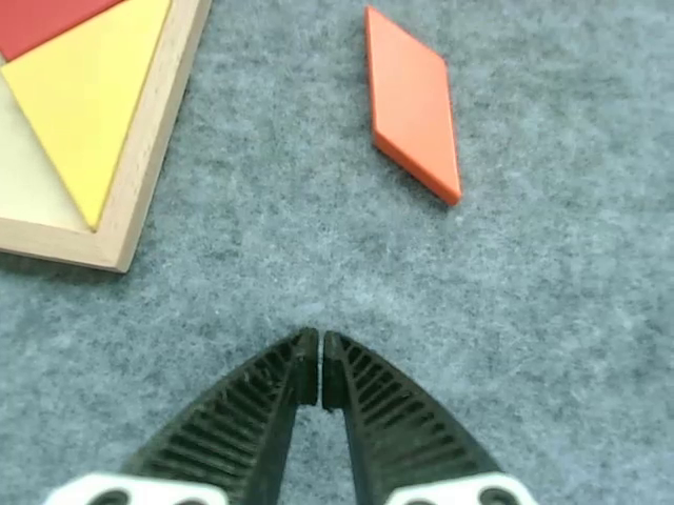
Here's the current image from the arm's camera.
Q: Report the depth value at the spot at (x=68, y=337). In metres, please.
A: Looks like 0.146 metres.
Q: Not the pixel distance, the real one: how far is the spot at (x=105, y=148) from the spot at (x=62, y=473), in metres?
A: About 0.098 metres, straight-line.
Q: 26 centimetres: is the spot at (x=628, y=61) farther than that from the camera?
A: No
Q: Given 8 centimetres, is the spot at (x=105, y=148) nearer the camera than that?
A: No
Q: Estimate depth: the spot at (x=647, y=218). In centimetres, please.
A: That's 15.0 centimetres.
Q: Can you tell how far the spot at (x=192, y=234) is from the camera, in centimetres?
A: Looks like 15.3 centimetres.
